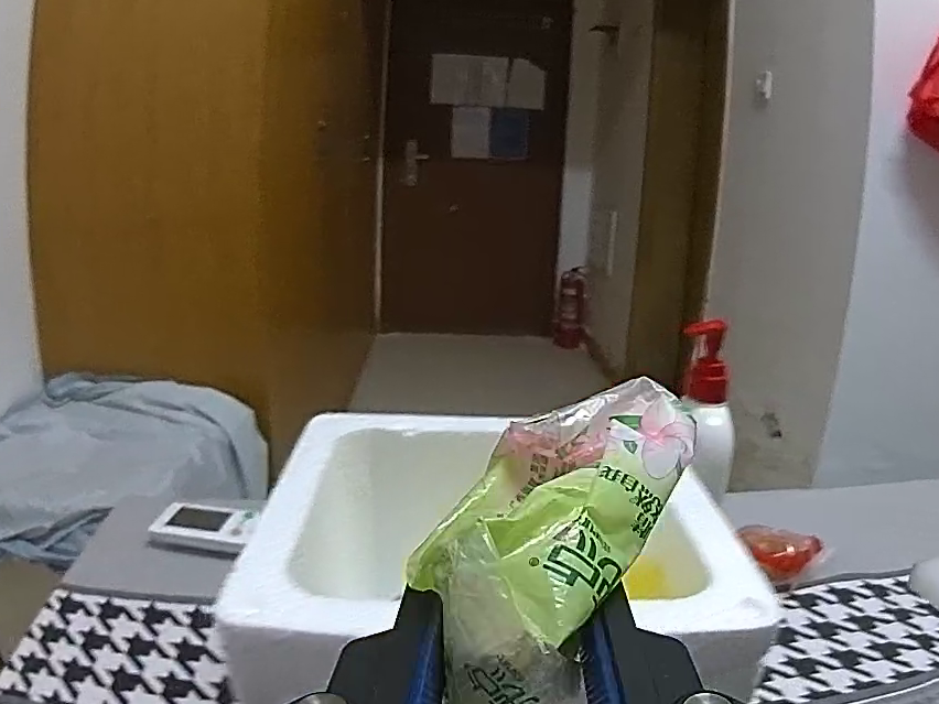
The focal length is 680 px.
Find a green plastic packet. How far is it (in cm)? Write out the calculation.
Pixel: (575, 486)
Opposite edges: (441, 522), (602, 601)
Apparent span = sqrt((602 - 441)^2 + (601 - 522)^2) = 179 px
Physical span: about 2.9 cm
Distance = focal length * physical span / apparent span = 680 * 2.9 / 179 = 11.0 cm
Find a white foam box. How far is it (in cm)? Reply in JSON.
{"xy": [368, 486], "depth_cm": 33.8}
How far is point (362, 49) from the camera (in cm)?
253.2
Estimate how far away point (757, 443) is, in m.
1.826
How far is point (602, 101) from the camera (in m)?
3.469
